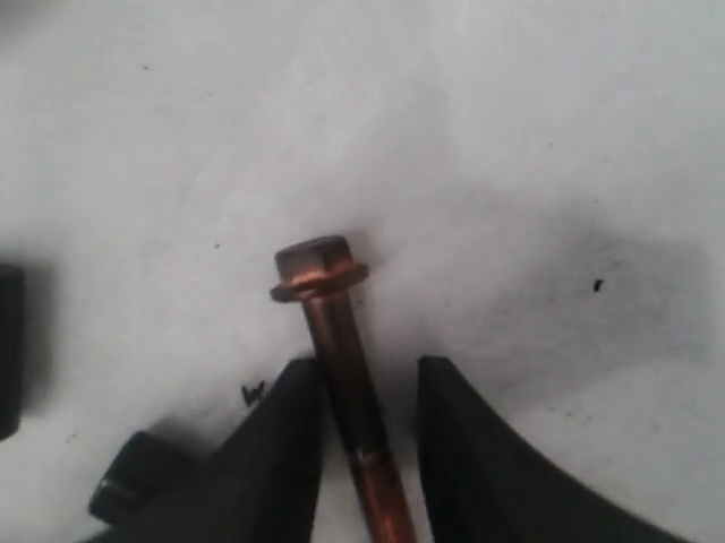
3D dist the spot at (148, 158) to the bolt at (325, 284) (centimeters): 5.2
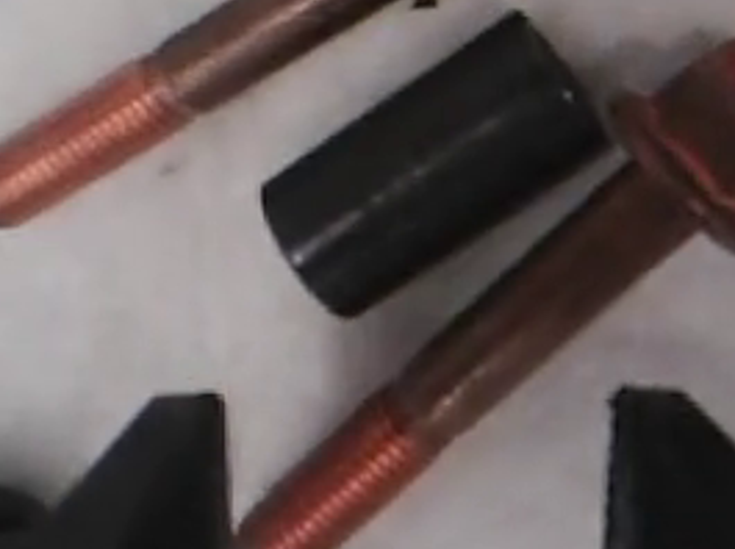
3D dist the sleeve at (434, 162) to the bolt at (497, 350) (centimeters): 2.1
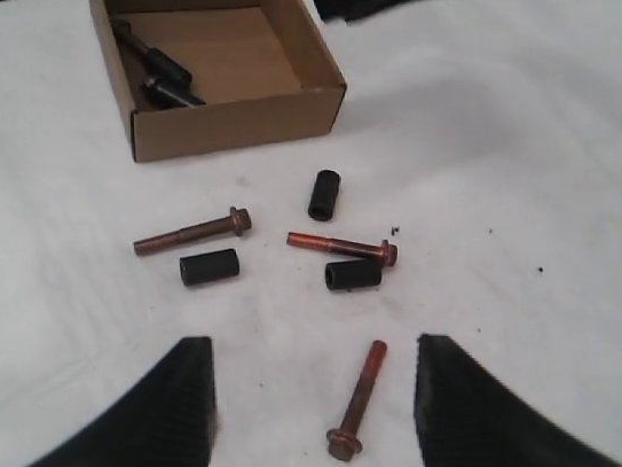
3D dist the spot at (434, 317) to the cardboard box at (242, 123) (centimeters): 18.2
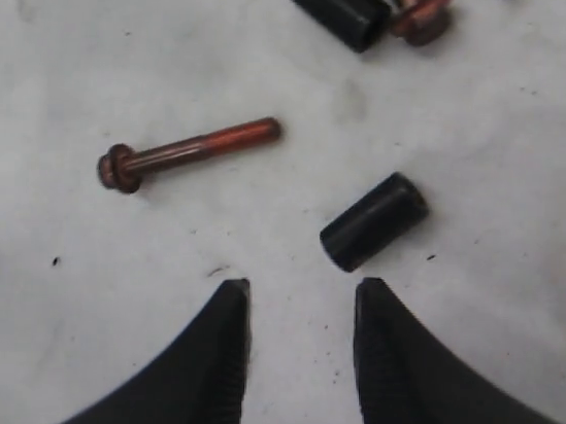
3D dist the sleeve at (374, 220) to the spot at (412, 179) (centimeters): 2.3
